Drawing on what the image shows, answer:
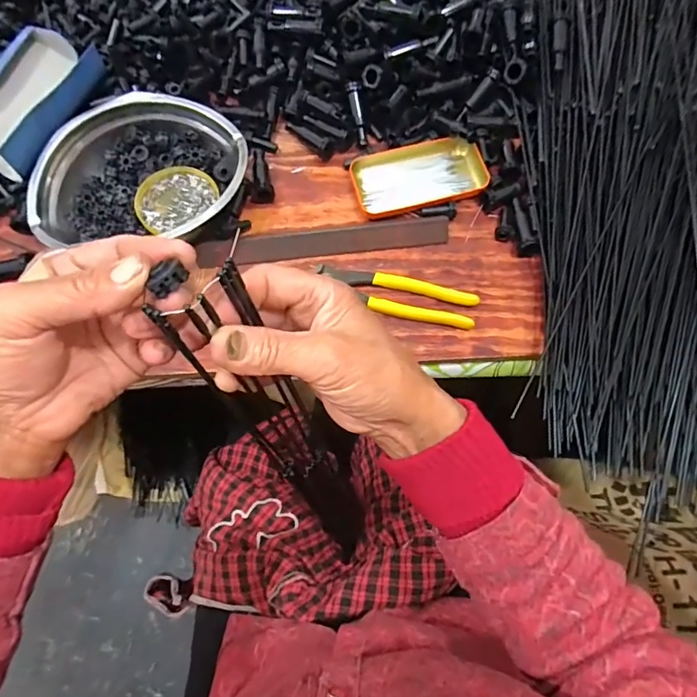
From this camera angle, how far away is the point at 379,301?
0.480m

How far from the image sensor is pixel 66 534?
1.164 m

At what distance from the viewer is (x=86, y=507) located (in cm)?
117.1

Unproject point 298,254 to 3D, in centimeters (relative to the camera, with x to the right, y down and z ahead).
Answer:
(-5.3, -10.1, 50.9)

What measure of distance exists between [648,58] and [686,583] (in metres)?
0.667

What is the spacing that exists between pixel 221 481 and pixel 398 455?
0.394 meters

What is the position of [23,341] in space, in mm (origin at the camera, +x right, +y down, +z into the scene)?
(-140, -3, 203)

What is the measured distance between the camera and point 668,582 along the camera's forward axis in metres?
0.672

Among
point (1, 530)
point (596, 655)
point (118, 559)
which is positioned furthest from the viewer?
point (118, 559)

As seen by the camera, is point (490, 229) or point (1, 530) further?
point (490, 229)

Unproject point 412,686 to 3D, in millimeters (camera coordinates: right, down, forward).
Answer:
(40, 210, 294)

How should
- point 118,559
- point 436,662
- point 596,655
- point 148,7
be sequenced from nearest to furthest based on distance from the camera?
1. point 596,655
2. point 436,662
3. point 148,7
4. point 118,559

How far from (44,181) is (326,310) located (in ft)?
1.347

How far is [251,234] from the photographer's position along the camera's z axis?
51.2 centimetres

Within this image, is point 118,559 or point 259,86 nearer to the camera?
point 259,86

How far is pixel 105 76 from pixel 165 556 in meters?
1.004

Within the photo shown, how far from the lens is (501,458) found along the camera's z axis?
0.913 feet

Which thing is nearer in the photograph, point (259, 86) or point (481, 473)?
point (481, 473)

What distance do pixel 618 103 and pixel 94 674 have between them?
142.6 centimetres

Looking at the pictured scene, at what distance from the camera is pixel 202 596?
0.540 m

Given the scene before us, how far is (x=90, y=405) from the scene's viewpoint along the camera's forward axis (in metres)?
0.247

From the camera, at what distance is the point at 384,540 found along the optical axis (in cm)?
53.6

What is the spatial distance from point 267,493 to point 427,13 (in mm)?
594
